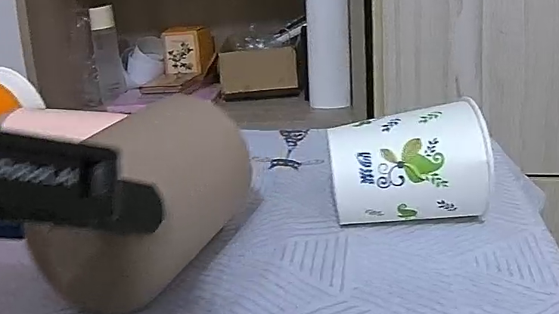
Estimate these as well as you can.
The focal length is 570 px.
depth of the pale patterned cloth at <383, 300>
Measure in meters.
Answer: ~0.258 meters
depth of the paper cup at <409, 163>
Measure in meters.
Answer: ~0.291 meters
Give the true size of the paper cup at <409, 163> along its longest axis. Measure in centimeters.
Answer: ~8.5 centimeters
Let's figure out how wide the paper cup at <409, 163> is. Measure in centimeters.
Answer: ~6.0 centimeters
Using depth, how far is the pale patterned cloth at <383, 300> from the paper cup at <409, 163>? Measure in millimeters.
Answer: ~75 millimeters
